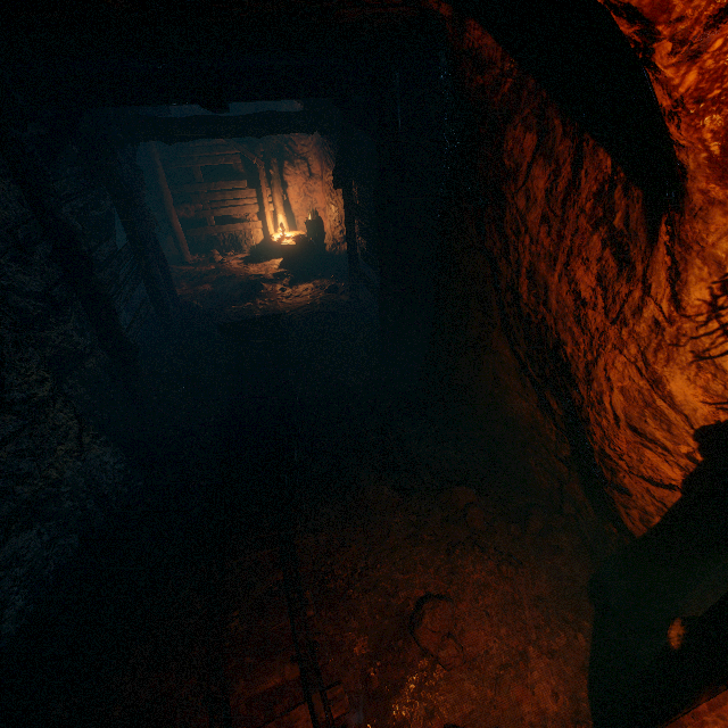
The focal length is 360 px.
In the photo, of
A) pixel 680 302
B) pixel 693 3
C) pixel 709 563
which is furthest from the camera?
pixel 709 563

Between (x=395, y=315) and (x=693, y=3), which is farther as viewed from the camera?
(x=395, y=315)

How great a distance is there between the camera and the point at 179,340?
7773 mm

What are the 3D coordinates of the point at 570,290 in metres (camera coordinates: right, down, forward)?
(1.58, -0.56, 2.79)

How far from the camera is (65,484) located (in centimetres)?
400

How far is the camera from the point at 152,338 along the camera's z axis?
824 cm

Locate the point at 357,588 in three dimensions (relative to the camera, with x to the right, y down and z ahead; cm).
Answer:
(-6, 222, 360)

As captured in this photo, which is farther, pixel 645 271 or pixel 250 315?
pixel 250 315

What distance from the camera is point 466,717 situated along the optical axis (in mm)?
2818

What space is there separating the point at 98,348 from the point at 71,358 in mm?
448

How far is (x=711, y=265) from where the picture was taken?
175cm

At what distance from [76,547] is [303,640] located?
2886 mm

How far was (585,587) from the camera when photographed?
3588mm

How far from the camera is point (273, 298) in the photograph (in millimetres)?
9820

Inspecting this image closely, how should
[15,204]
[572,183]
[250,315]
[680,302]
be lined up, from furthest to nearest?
[250,315], [15,204], [572,183], [680,302]

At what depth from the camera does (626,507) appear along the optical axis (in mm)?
2844

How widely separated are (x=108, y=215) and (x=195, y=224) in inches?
248

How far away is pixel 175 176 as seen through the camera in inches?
462

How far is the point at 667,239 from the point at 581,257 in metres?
0.73

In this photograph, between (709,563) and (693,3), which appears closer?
(693,3)

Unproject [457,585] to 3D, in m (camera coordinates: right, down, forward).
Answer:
(0.90, 2.11, 3.48)

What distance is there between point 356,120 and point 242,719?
6758mm

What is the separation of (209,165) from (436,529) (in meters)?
12.7
